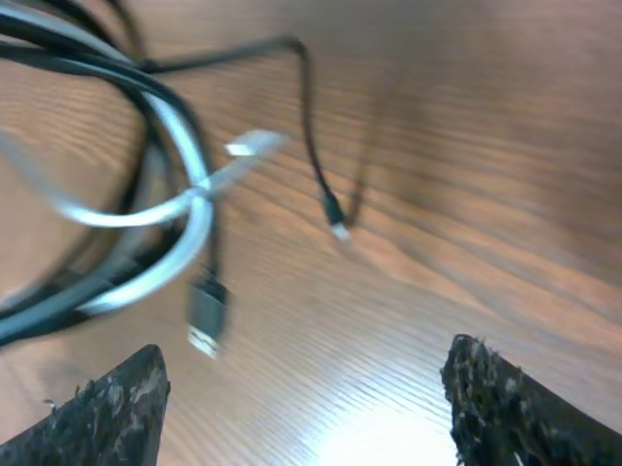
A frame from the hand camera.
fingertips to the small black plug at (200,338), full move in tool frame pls left: 0.073 m, down: 0.135 m, forward: 0.183 m
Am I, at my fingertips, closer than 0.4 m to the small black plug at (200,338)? yes
